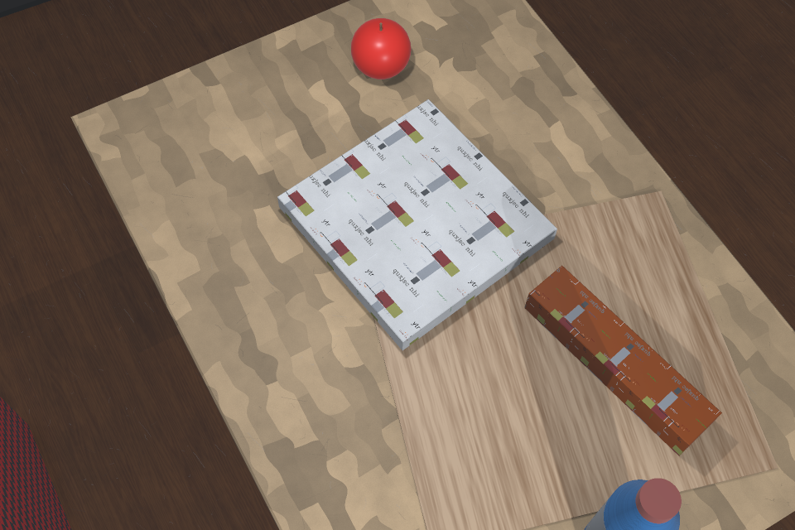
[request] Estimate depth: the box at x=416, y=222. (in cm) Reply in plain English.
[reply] Its depth is about 97.7 cm.
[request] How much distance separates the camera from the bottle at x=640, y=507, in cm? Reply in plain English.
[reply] Close to 71.2 cm.
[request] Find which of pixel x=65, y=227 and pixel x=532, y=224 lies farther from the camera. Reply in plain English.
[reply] Pixel x=65, y=227 sits farther back.
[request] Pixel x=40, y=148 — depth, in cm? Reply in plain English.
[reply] It's 184.6 cm away.
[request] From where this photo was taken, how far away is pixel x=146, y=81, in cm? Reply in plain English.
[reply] 192.1 cm.
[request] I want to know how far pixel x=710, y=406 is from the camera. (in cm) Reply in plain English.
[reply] 88.0 cm.
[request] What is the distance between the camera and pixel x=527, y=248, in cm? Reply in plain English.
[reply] Looks like 96.5 cm.
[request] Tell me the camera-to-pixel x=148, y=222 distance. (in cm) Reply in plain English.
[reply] Approximately 100.1 cm.
